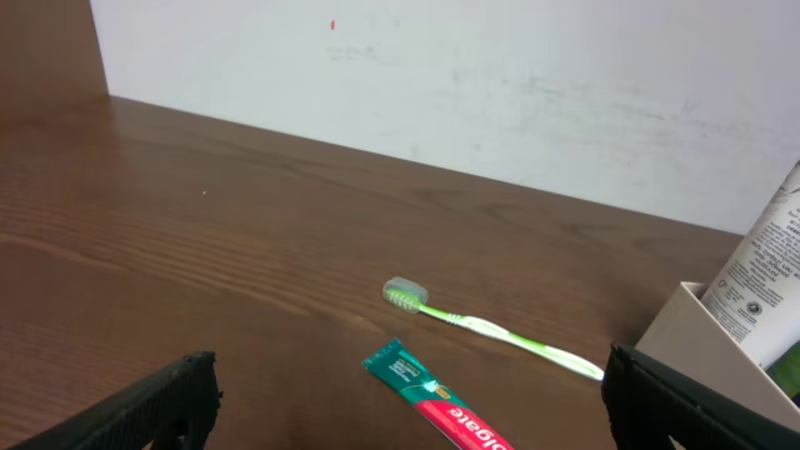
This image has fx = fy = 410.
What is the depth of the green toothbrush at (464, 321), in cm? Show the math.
True size ~ 18.8 cm
Edges: (384, 285), (595, 379)
Size in the image = sqrt((595 - 384)**2 + (379 - 285)**2) = 231 px
Depth = focal length * true size / size in the image = 410 * 18.8 / 231 = 33.4 cm
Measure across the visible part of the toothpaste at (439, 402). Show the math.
True size ~ 2.2 cm
Edges: (426, 417), (450, 391)
Size in the image = sqrt((450 - 426)**2 + (417 - 391)**2) = 35 px
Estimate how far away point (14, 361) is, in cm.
25.4
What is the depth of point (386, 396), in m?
0.28
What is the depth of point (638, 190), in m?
0.60
